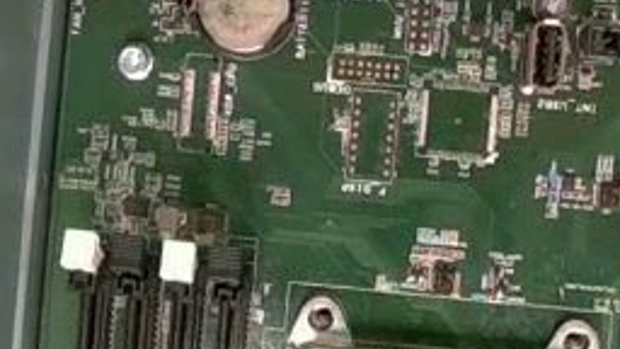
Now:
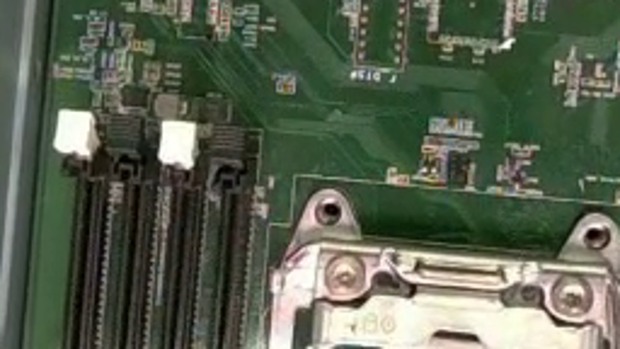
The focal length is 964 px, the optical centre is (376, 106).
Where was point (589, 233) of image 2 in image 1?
[569, 338]
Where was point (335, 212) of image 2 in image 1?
[327, 317]
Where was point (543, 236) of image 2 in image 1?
[525, 341]
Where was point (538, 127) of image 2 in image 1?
[521, 237]
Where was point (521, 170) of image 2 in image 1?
[504, 279]
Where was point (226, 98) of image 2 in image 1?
[223, 208]
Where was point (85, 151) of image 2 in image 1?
[90, 267]
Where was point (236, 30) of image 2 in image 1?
[233, 144]
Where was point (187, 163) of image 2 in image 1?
[187, 278]
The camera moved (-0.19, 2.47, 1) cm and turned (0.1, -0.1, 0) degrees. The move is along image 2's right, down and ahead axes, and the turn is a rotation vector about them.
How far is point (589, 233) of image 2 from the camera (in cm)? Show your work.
Same point in image 1: (569, 338)
Lens distortion: small
Corrected for the turn = (569, 338) rotated by (-0.1, 0.1, 0) degrees = (571, 340)
Disparity in y = 340 - 233 = 107 px
Pixels from centre = 340 - 106 = 234 px
Depth = (focal length * move down - pixels from centre * move ahead) / disparity = (964 * 2.47 - 234 * 1) / 107 = (2381.08 - 234) / 107 = 2147.08 / 107 = 20.1 cm
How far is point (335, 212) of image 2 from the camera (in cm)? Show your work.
Same point in image 1: (327, 317)
Lens distortion: small
Corrected for the turn = (327, 317) rotated by (-0.1, 0.1, 0) degrees = (329, 319)
Disparity in y = 319 - 212 = 107 px
Pixels from centre = 319 - 106 = 213 px
Depth = (focal length * move down - pixels from centre * move ahead) / disparity = (964 * 2.47 - 213 * 1) / 107 = (2381.08 - 213) / 107 = 2168.08 / 107 = 20.3 cm
